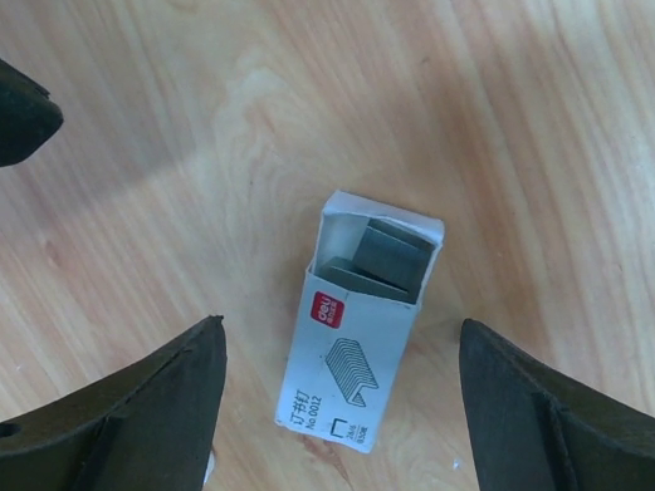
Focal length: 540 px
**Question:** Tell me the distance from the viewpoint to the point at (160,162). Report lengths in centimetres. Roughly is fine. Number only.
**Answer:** 16

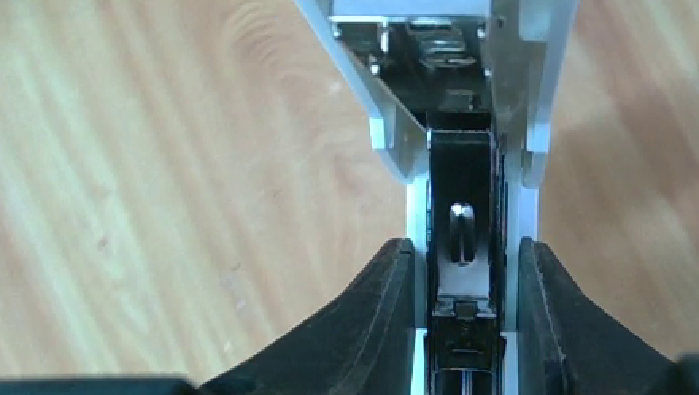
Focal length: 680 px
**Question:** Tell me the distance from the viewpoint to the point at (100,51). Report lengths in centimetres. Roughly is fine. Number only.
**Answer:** 25

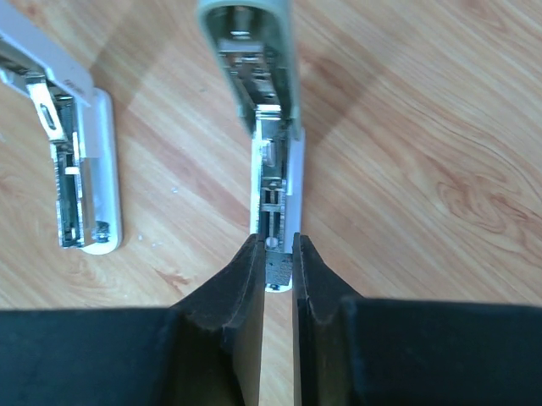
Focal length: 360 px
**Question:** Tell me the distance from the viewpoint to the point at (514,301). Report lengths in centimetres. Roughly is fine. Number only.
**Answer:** 21

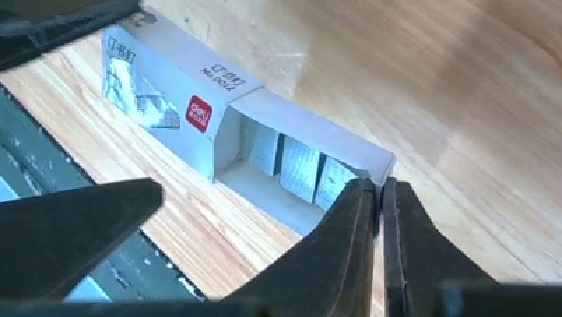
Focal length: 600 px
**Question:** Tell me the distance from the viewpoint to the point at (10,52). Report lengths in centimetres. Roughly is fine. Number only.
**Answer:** 15

